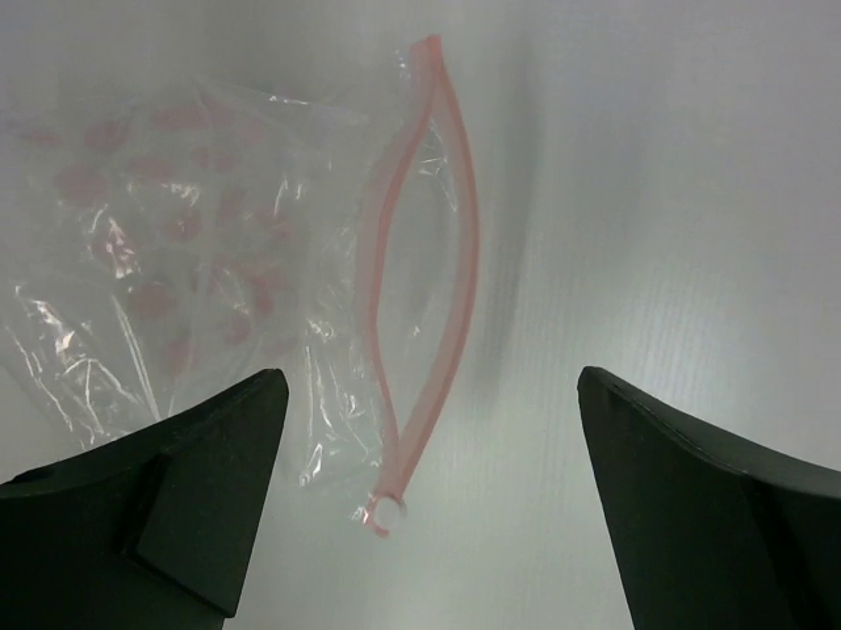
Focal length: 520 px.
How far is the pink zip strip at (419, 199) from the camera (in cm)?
32.6
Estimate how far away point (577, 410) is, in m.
0.32
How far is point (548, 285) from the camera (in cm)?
31.2
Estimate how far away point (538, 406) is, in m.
0.32
